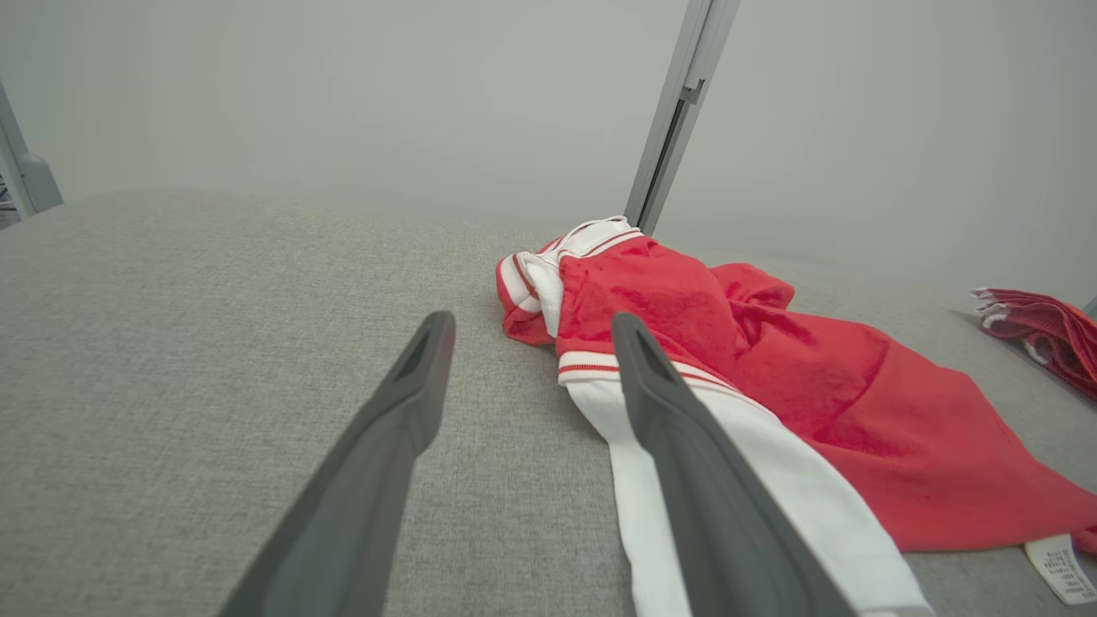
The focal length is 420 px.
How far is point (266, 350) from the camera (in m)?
0.215
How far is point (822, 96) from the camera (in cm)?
63.6
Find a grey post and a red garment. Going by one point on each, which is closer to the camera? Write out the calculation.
Grey post: pixel (645, 206), depth ≈ 76.1 cm
Red garment: pixel (893, 414), depth ≈ 21.2 cm
Compare the depths: 21.2 < 76.1
Answer: red garment
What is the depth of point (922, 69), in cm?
61.7
